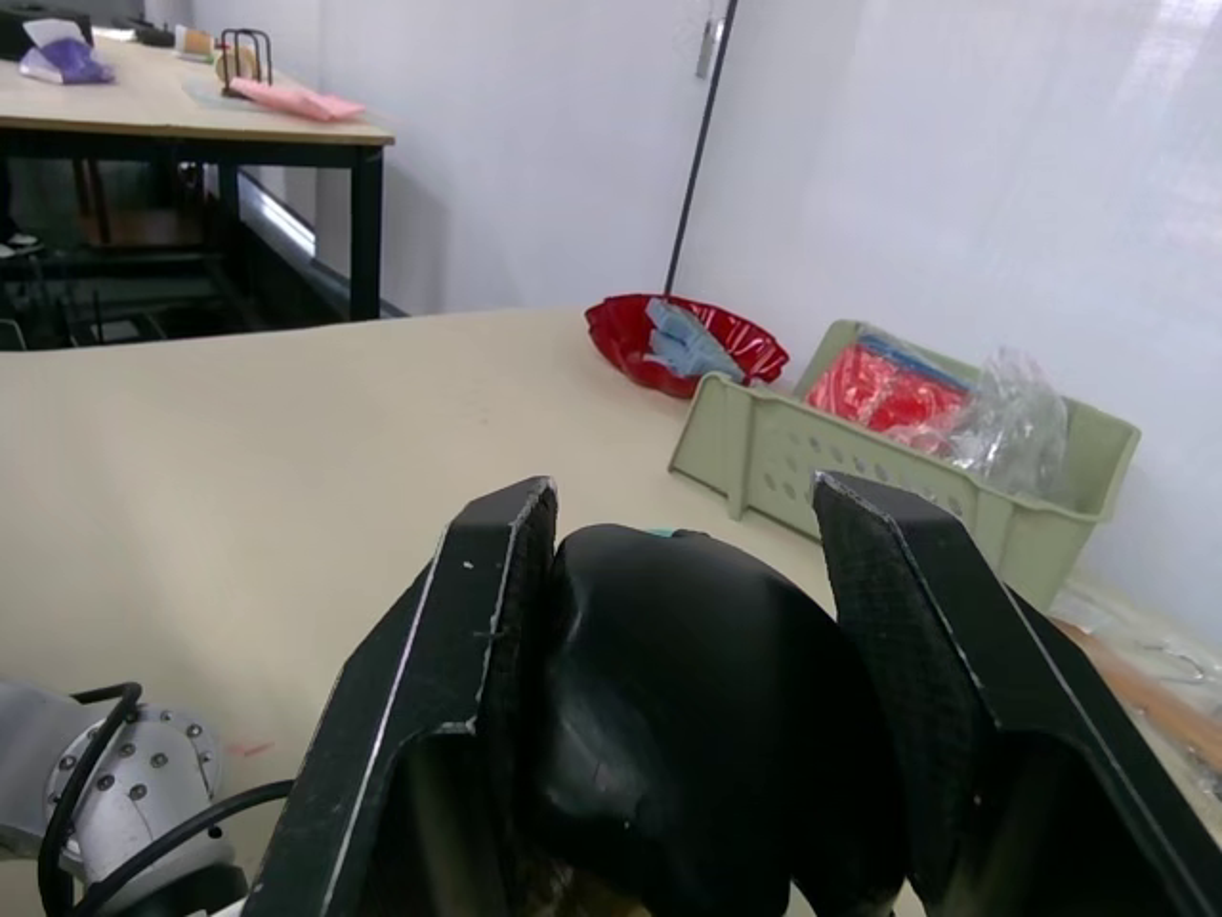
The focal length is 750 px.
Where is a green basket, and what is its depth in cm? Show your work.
Position in the image: (898, 449)
Opposite edges: (702, 385), (1093, 527)
Apparent size = √((1093 − 702)² + (527 − 385)²) = 416 px
Actual size ≈ 28.8 cm
Depth = focal length × actual size ÷ apparent size = 750 × 28.8 ÷ 416 = 51.9 cm
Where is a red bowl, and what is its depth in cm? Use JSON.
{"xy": [627, 341], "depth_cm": 85.4}
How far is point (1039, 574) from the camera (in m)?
0.487
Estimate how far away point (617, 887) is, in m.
0.062
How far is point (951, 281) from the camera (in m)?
0.774
